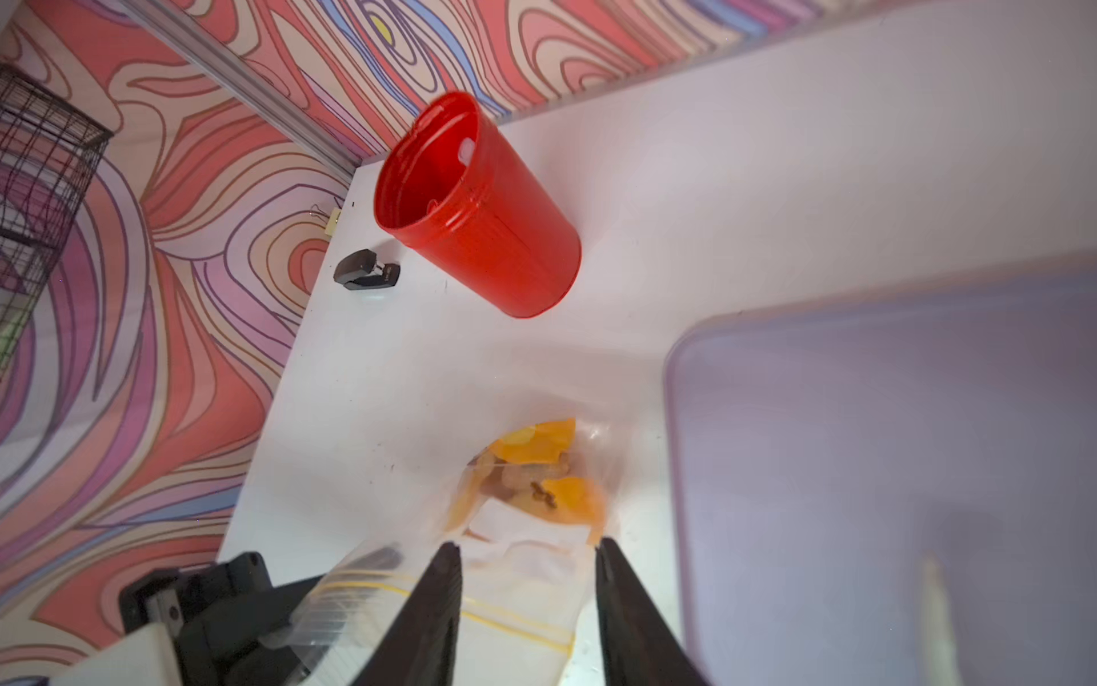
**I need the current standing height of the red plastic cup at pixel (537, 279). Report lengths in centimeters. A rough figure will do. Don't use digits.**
fifteen centimetres

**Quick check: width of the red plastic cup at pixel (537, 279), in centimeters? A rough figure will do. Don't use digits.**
nine centimetres

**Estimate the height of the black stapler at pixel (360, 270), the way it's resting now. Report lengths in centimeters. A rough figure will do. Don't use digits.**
five centimetres

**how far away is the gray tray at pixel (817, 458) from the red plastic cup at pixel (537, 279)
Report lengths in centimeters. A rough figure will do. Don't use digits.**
twenty-three centimetres

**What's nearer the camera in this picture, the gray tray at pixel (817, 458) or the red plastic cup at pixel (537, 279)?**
the gray tray

